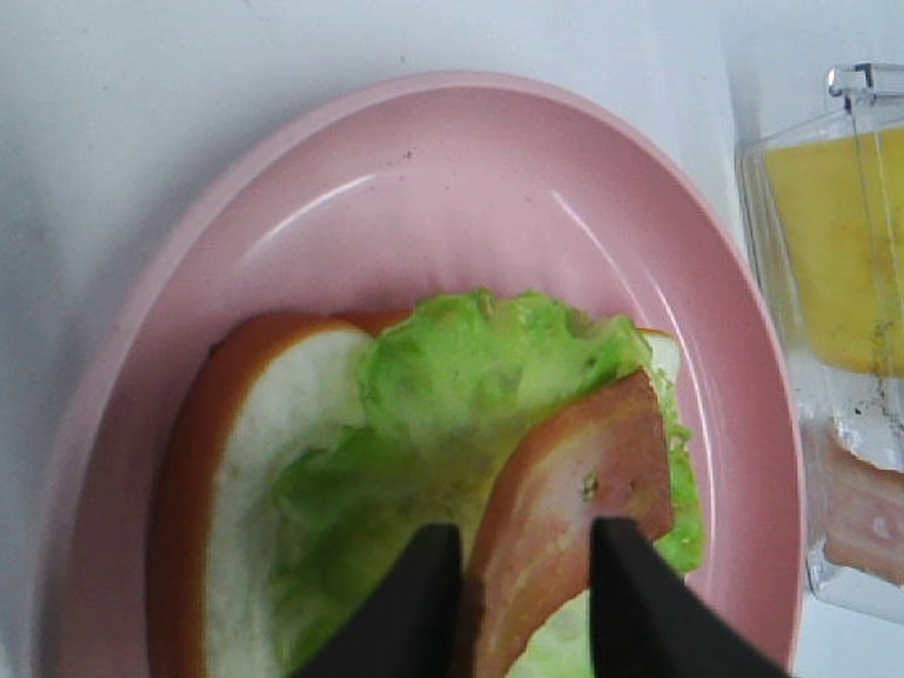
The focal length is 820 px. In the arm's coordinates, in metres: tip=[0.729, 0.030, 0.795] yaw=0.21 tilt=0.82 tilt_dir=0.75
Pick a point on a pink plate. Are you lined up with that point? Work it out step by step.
Pink plate: pixel (453, 182)
Where the gripper would land if lowered straight down: (376, 541)
Gap right in the picture ≈ 0.037 m
Gap up in the picture ≈ 0.076 m
Picture right, in the arm's axes = (cos(yaw), sin(yaw)) = (cos(0.21), sin(0.21)) = (0.978, 0.208)
Picture up, in the arm's axes = (-sin(yaw), cos(yaw)) = (-0.208, 0.978)
Move = gap right · picture right + gap up · picture up = 0.037 · (0.978, 0.208) + 0.076 · (-0.208, 0.978) = (0.020, 0.082) m
Target = tip + move = (0.729, 0.030) + (0.020, 0.082) = (0.749, 0.112) m
Length of the move = √(0.020² + 0.082²) = 0.084 m
Lined up (within 0.02 m)? 0.084 ≥ 0.02, so no
